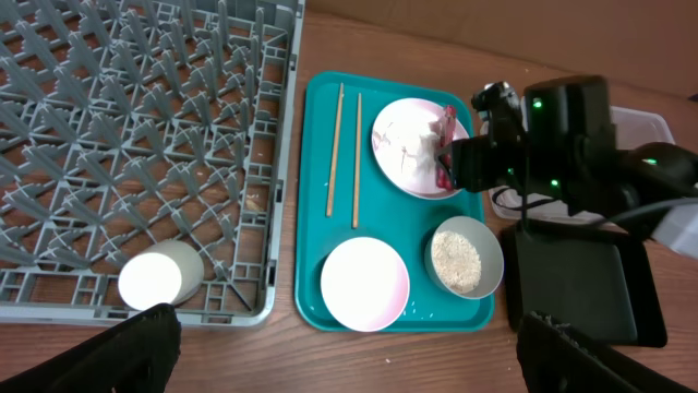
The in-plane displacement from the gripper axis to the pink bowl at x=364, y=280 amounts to 0.020 m to the right and 0.241 m down.
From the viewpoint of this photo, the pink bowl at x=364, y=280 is 0.482 m away.
